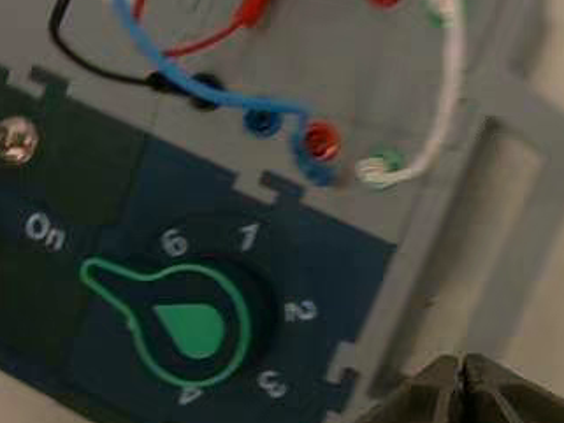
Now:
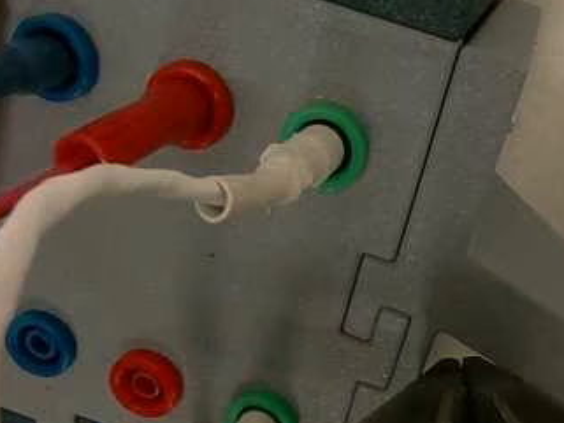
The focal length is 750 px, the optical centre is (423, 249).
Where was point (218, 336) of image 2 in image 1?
[366, 114]
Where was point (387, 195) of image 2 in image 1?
[472, 35]
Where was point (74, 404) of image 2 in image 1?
[267, 161]
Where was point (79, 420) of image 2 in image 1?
[265, 174]
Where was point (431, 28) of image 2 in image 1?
out of view
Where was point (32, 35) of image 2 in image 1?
out of view
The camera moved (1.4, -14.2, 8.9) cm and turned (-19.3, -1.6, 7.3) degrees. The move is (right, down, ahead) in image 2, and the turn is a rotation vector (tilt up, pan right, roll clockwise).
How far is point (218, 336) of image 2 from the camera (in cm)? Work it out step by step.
Same point in image 1: (366, 114)
Lens distortion: small
Corrected for the turn = (366, 114) rotated by (19.3, 1.6, -7.3) degrees = (345, -165)
Disparity in y = -165 - 336 = -501 px
Pixels from centre = -165 - 249 = -414 px
Depth = (focal length · move down - pixels from centre · move ahead) / disparity = (750 · (-14.2) - (-414) · 8.9) / (-501) = (-10650 - (-3684.6)) / (-501) = -6965.4 / (-501) = 13.9 cm
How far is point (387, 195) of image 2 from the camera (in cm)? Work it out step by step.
Same point in image 1: (472, 35)
Lens distortion: small
Corrected for the turn = (472, 35) rotated by (19.3, 1.6, -7.3) degrees = (453, -288)
Disparity in y = -288 - 195 = -483 px
Pixels from centre = -288 - 249 = -537 px
Depth = (focal length · move down - pixels from centre · move ahead) / disparity = (750 · (-14.2) - (-537) · 8.9) / (-483) = (-10650 - (-4779.3)) / (-483) = -5870.7 / (-483) = 12.2 cm
